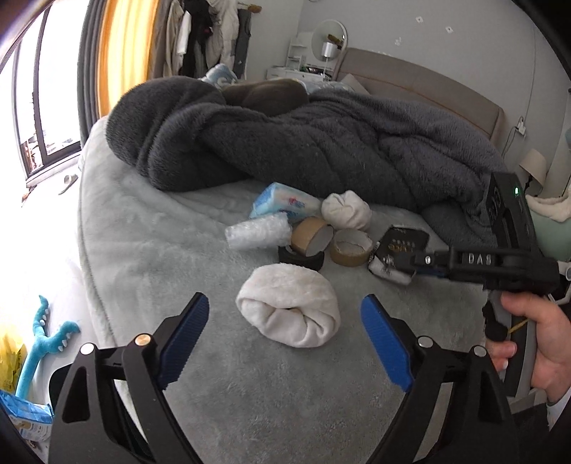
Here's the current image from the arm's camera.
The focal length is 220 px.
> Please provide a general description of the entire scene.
The scene shows a bedroom in which a bed with a grey sheet holds a cluster of small items, including rolls of tape and crumpled plastic. A dark grey blanket is heaped behind them, and a person's hand holds a black device at the right. Hanging clothes, a yellow curtain and a round mirror are visible in the background.
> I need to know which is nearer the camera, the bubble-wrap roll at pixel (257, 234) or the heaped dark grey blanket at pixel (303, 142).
bubble-wrap roll
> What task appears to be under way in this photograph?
Small items gathered on a bed appear to be being picked up or sorted with grippers.
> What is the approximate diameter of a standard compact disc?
A standard compact disc is approximately 12 centimetres in diameter.
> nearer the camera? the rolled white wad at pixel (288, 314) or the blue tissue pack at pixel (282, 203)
rolled white wad
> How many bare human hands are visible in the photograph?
One hand
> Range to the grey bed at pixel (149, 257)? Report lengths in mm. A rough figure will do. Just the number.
189
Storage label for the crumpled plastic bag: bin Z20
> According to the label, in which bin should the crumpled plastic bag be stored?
Bin Z20
